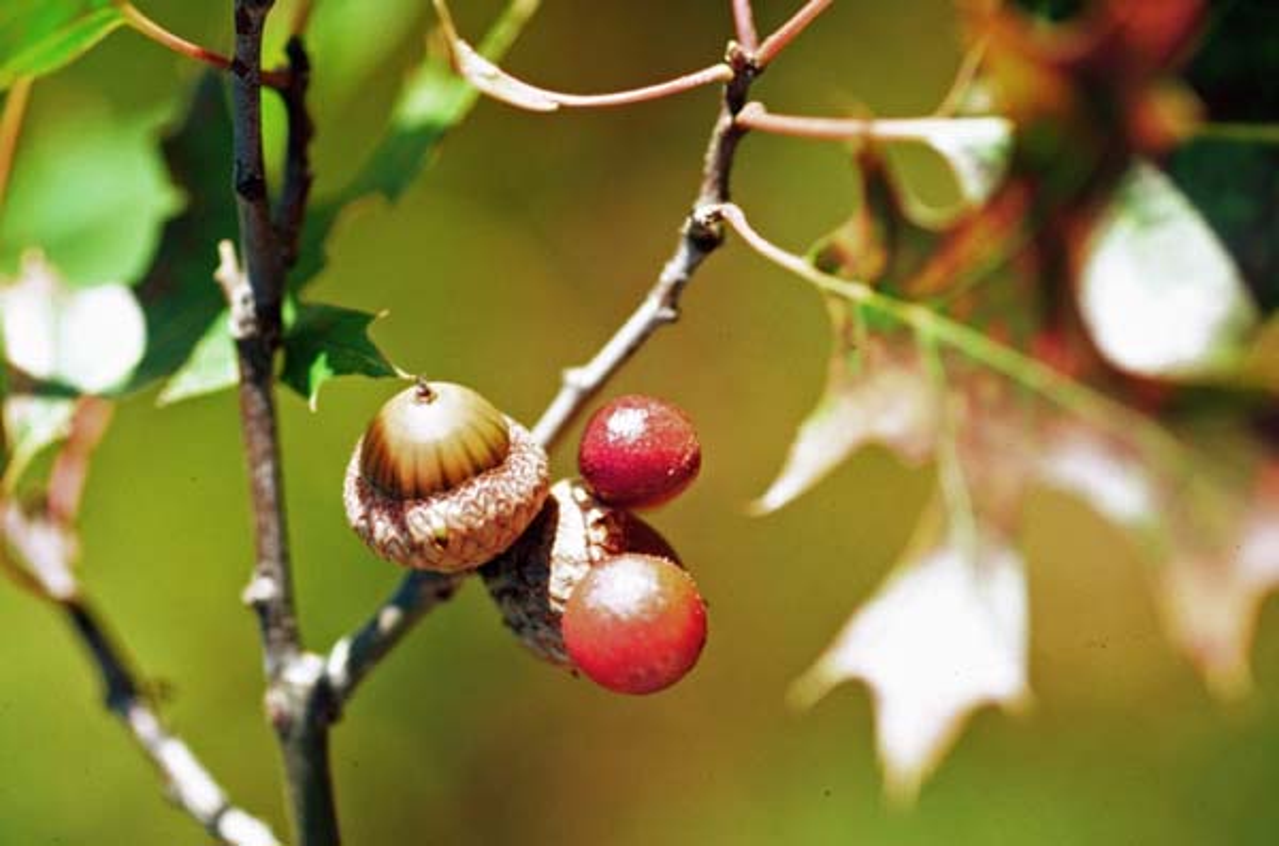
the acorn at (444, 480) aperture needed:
1.5 cm
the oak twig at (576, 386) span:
5.8 cm
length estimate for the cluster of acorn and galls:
2.7 cm
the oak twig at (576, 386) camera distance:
18.1 cm
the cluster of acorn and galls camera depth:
17.8 cm
